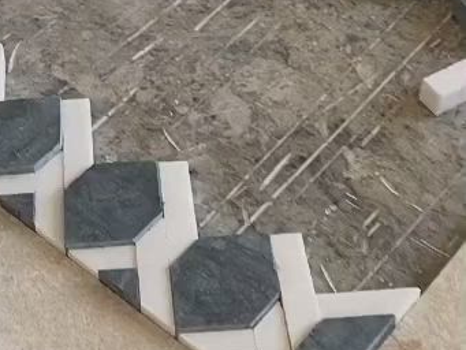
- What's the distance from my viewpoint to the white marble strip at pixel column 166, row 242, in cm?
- approximately 96 cm
